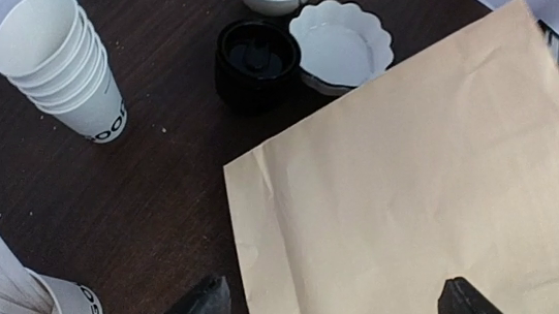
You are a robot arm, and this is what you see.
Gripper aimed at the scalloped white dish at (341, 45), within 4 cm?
Yes
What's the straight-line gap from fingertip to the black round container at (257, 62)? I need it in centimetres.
30 cm
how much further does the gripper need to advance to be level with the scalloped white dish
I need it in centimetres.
40 cm
